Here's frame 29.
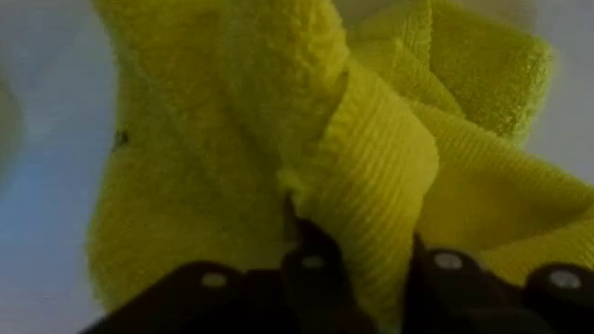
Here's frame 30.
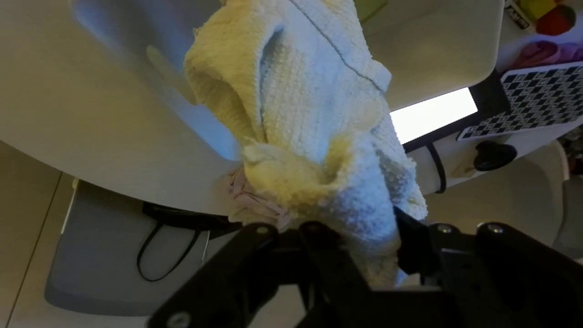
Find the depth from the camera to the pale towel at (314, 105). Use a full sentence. Measured from the camera, the pale towel at (314, 105) is 159 mm away.
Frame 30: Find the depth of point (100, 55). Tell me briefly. The camera is separated from point (100, 55) by 531 mm.
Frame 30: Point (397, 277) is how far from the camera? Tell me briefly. Point (397, 277) is at a depth of 109 mm.
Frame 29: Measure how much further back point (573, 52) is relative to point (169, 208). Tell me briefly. Relative to point (169, 208), point (573, 52) is further back by 92 mm.
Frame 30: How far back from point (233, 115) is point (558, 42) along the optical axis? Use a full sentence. Compared with point (233, 115), point (558, 42) is farther from the lens by 408 mm.
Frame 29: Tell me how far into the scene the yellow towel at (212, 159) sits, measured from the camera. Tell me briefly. The depth at the yellow towel at (212, 159) is 162 mm.
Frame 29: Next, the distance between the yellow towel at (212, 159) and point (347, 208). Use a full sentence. The distance separating the yellow towel at (212, 159) and point (347, 208) is roughly 39 mm.
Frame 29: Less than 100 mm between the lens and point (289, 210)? No
